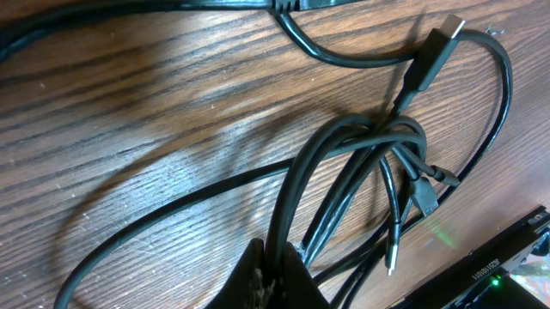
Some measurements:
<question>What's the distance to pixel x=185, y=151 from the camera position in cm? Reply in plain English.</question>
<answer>10.2 cm, roughly.</answer>
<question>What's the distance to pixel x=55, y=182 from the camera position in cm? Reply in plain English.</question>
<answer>8.8 cm, roughly.</answer>
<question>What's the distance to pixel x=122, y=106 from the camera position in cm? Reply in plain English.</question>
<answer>8.5 cm, roughly.</answer>
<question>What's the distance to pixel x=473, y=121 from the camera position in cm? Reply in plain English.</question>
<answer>18.3 cm, roughly.</answer>
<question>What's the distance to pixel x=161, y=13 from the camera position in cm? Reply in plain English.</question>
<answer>7.7 cm, roughly.</answer>
